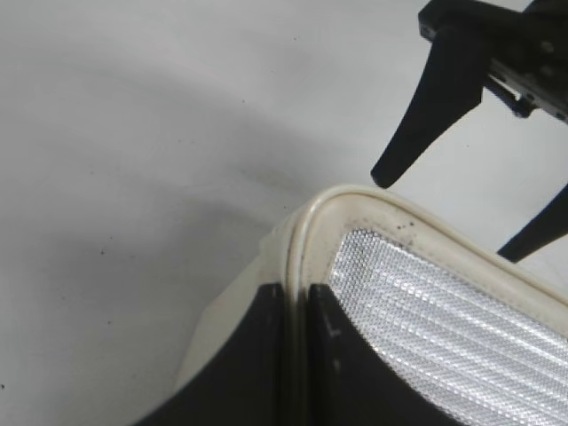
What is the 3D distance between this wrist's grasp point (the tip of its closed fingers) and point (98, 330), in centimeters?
15.8

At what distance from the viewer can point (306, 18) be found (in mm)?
364

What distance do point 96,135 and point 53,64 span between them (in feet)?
0.19

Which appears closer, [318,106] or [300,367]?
[300,367]

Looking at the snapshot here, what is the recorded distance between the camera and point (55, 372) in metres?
0.22

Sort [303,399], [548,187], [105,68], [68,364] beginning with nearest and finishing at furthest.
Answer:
1. [303,399]
2. [68,364]
3. [105,68]
4. [548,187]

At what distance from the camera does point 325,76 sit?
34.6 centimetres

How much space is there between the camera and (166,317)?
24.7cm

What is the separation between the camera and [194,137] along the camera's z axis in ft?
0.97

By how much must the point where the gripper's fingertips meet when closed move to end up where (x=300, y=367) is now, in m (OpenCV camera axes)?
(0.001, 0.004, -0.018)

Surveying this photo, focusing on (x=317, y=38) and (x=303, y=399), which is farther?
(x=317, y=38)

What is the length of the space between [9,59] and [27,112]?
0.134ft

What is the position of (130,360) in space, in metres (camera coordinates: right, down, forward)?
(-0.082, 0.086, 0.234)

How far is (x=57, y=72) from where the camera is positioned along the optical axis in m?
0.29

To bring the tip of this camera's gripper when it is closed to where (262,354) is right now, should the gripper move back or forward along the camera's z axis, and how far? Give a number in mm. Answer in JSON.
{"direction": "back", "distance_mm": 37}

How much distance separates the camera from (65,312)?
0.771 ft

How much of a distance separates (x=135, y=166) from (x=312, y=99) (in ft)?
0.46

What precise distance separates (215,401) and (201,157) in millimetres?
235

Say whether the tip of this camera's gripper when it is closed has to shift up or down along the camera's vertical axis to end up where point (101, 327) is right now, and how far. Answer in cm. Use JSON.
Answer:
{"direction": "down", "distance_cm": 3.4}

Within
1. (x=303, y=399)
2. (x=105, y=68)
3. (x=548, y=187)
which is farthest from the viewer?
(x=548, y=187)

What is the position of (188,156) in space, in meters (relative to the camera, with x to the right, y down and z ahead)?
(-0.063, -0.028, 0.288)

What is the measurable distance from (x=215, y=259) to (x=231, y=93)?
0.12m

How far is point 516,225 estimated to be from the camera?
0.34 metres

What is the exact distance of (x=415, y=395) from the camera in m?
0.07

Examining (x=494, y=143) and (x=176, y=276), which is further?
(x=494, y=143)

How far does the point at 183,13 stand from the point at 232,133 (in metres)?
0.11

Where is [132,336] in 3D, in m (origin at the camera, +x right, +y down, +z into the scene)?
(-0.082, 0.075, 0.239)
